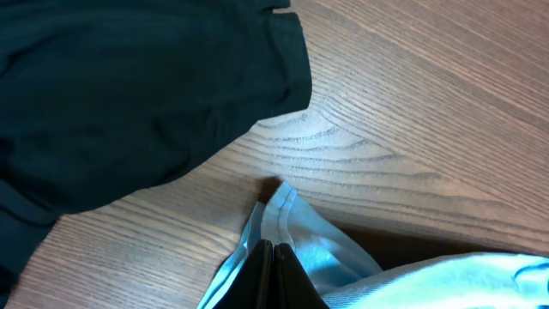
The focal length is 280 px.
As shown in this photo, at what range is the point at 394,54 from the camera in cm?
25.3

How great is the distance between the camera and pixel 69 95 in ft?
0.63

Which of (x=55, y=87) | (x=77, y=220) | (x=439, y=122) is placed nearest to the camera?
(x=55, y=87)

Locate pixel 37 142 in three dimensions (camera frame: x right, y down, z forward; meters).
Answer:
(-0.163, -0.009, 0.189)

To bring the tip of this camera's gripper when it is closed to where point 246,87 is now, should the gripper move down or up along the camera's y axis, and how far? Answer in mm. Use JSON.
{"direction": "up", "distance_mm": 85}

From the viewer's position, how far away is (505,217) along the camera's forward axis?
28.7cm

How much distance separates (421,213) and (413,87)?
0.12 meters

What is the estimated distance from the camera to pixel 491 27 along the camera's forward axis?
26.4 cm

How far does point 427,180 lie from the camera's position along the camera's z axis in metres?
0.27

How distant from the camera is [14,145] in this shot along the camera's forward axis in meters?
0.19

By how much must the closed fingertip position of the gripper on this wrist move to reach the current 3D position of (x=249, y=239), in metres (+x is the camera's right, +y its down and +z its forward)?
(-0.022, 0.042, 0.153)

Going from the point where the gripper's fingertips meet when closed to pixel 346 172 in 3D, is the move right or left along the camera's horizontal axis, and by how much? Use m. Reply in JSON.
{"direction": "right", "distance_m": 0.067}

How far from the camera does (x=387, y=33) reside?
25.0 centimetres

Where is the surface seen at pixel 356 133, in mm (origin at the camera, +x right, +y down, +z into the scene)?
(74, -20, 255)

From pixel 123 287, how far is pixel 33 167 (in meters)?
0.12

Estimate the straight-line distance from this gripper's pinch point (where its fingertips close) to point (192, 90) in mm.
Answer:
152

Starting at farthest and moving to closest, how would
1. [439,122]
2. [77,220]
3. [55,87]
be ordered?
[439,122] > [77,220] > [55,87]

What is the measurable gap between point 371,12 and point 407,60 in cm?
5.5

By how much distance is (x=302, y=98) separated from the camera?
0.23 m

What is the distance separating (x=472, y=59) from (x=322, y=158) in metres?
0.17

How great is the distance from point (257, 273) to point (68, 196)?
0.20m

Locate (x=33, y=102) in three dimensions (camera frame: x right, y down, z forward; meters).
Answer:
(-0.166, -0.036, 0.190)

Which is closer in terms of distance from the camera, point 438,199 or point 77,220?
point 77,220

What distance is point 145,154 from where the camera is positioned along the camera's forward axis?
0.690 feet

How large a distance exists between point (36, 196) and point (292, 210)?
190mm

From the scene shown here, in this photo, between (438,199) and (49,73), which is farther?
(438,199)

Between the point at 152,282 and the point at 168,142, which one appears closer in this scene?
the point at 168,142
